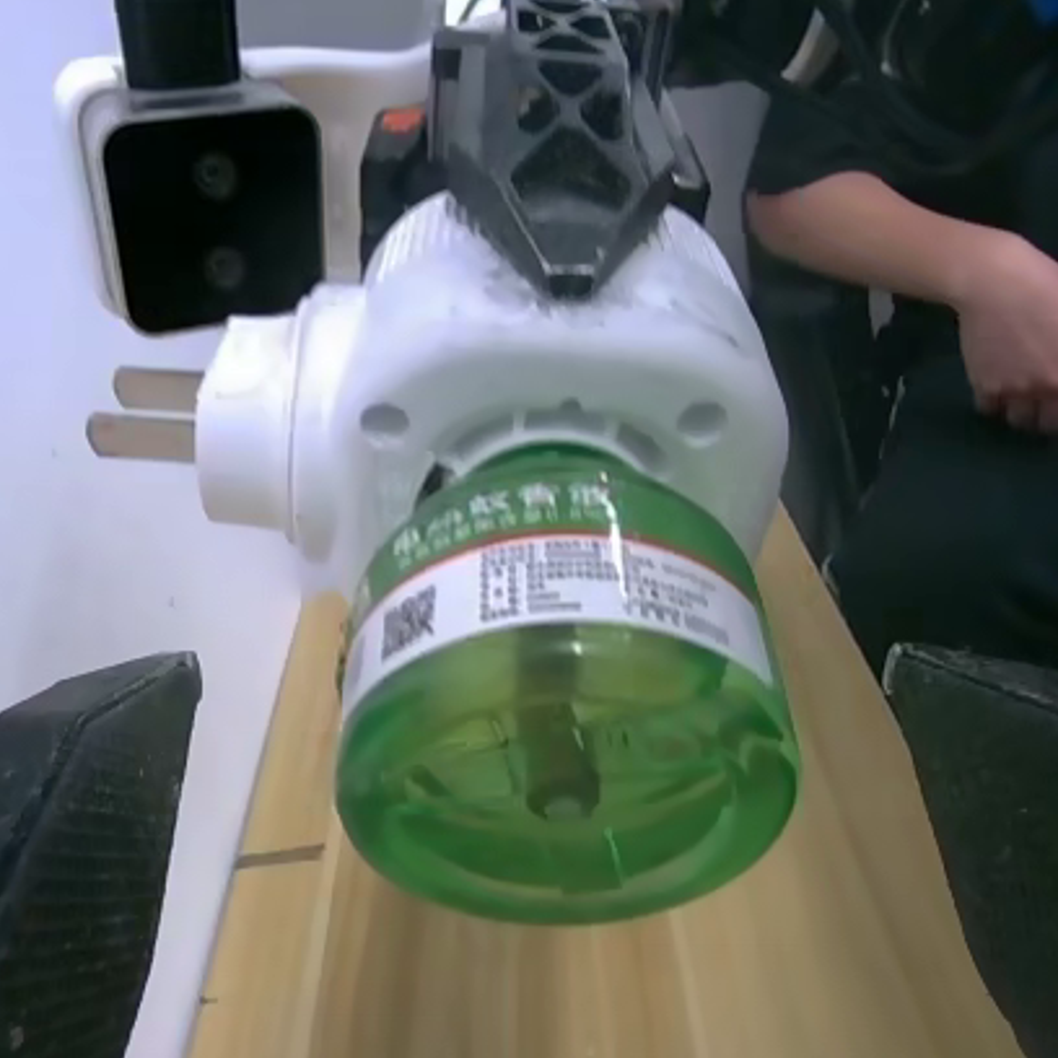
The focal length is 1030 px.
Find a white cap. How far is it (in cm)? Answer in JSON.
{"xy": [245, 411], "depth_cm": 12.2}
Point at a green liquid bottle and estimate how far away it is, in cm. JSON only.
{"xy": [566, 742], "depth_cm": 9.8}
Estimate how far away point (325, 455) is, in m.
0.120
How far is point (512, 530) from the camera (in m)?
0.100
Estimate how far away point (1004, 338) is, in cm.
83.6
